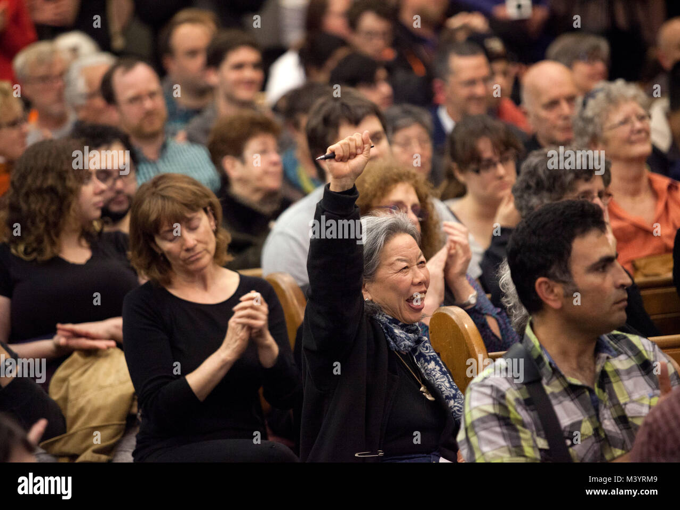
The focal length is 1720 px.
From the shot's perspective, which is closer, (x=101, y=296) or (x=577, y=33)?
(x=101, y=296)

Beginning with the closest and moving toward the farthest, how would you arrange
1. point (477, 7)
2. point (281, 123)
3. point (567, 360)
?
1. point (567, 360)
2. point (281, 123)
3. point (477, 7)

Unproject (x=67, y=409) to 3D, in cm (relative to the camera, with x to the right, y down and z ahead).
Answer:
(-97, 55, 612)

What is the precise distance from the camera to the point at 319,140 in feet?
25.1

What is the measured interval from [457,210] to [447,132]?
10.3ft

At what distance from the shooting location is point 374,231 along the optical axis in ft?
16.7

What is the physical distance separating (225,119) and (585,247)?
496cm

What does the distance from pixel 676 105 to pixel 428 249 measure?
4313 millimetres

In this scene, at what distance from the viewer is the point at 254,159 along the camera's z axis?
8828mm

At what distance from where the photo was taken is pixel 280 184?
902cm

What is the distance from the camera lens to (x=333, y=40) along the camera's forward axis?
12719 millimetres

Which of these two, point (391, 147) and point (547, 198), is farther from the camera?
point (391, 147)

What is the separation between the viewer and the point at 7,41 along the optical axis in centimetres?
1147

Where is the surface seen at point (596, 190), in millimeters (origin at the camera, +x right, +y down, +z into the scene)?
(981, -248, 6607)

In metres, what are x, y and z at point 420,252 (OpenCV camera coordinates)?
(0.24, -0.01, 5.10)

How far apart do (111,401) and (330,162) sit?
1.98 meters

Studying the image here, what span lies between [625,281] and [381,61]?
26.8 feet

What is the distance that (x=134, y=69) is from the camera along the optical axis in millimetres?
9951

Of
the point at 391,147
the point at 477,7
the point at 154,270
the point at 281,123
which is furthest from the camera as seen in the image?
the point at 477,7

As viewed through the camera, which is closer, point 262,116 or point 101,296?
point 101,296

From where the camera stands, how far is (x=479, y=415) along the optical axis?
410 cm

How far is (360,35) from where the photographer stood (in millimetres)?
12774

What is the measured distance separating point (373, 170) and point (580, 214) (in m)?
2.15
